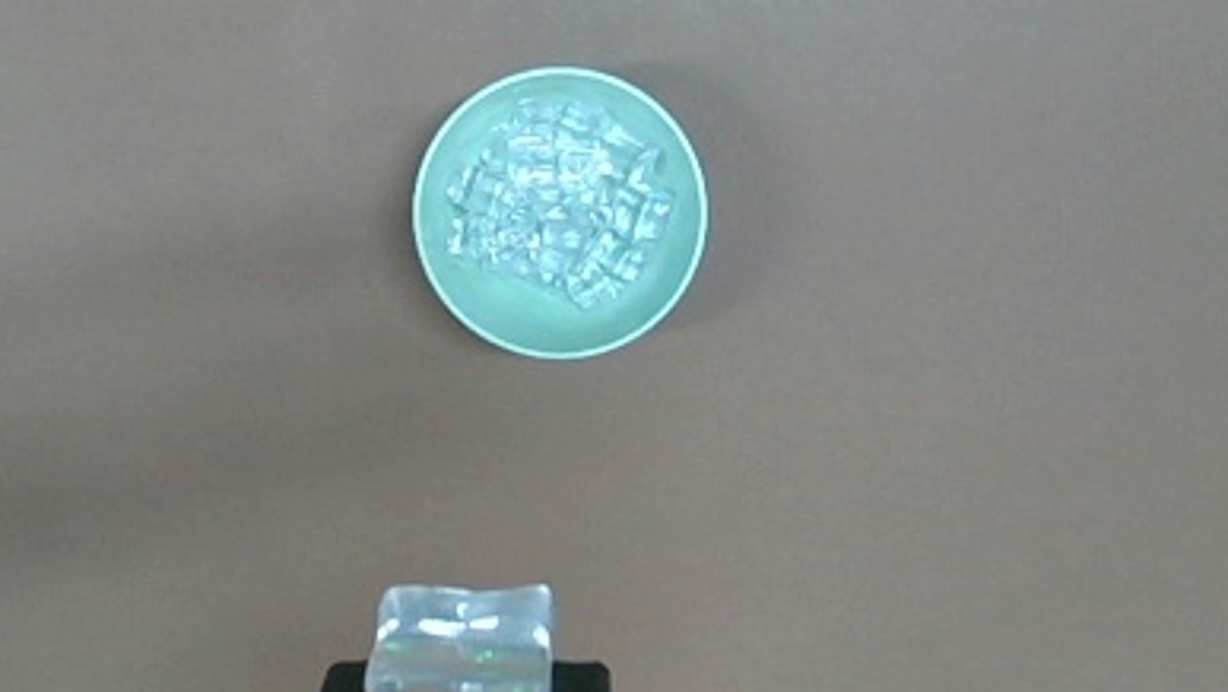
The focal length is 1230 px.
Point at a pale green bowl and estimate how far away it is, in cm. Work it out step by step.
Position in the image: (499, 309)
Opposite edges: (414, 212), (706, 212)
Apparent span = 706 − 414 = 292 px
Real span ≈ 13.5 cm
Distance = focal length × real span / apparent span = 1230 × 13.5 / 292 = 56.9 cm
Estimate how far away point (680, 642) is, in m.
0.658
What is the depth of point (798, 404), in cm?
63.1
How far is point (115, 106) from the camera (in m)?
0.605
